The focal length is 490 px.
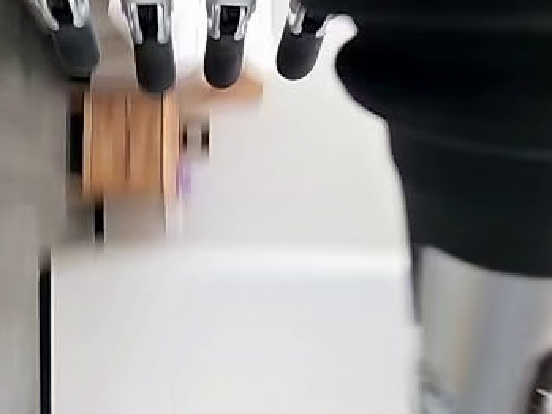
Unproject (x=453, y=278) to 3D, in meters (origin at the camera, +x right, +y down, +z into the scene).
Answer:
(0.030, 0.012, 0.090)

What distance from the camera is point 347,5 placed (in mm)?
66

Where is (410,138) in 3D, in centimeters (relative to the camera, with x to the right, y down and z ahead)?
(2.0, -1.0, 7.6)

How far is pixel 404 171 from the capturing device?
8.5 centimetres

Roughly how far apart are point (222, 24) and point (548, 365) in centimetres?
13.3

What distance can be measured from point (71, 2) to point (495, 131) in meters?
0.115

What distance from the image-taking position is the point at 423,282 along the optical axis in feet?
0.319

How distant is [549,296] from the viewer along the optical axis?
83 mm

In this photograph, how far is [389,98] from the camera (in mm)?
72

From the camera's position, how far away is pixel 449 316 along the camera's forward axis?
0.095 m

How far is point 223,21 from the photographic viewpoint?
0.165m

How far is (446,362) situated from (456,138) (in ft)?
0.168

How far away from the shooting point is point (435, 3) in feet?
0.195

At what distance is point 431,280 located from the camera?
0.094 m

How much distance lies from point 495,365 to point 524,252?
0.028m

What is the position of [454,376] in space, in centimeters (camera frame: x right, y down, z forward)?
(3.4, 3.3, 10.3)
